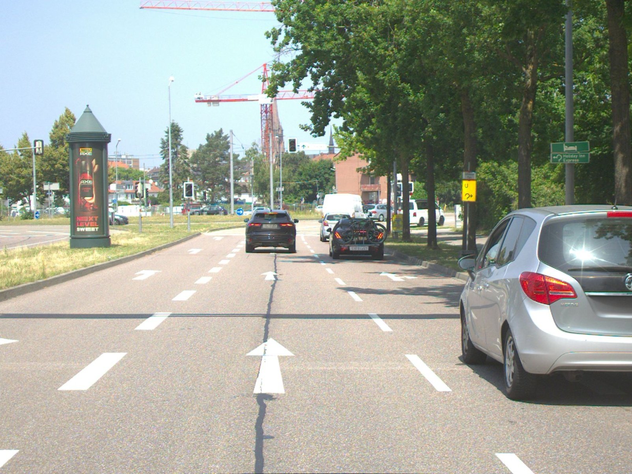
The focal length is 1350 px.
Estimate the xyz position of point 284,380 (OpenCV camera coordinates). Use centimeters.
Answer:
(-28, 128, 1217)

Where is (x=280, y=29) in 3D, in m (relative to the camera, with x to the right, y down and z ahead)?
(-1.06, -6.09, 40.00)

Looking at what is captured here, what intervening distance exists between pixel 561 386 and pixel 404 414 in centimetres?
118

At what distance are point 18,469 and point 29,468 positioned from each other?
61 millimetres

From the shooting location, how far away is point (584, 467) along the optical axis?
8.19 metres

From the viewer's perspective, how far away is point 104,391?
11.4m

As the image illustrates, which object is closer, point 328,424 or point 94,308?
point 328,424

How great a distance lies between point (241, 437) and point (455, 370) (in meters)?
4.29

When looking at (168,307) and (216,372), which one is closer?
(216,372)

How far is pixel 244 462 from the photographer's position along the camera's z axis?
8192mm

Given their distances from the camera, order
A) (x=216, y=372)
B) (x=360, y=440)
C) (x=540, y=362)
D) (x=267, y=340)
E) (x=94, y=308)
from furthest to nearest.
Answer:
1. (x=94, y=308)
2. (x=267, y=340)
3. (x=216, y=372)
4. (x=540, y=362)
5. (x=360, y=440)

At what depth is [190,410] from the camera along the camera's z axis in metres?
10.3

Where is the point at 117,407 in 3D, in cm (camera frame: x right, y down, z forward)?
(-154, 131, 1047)

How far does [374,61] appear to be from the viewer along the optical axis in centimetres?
4087

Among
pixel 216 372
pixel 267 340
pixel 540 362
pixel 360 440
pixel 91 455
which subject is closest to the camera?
pixel 91 455

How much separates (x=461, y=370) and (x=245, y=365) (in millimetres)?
2113

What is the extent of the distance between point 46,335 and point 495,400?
7.21m

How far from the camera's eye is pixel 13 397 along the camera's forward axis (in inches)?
434

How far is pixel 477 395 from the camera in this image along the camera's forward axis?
1144 cm

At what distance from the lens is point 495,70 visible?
31.1 metres

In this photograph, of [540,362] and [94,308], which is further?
[94,308]

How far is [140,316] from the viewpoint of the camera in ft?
63.4

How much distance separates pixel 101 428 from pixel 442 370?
4.47 metres
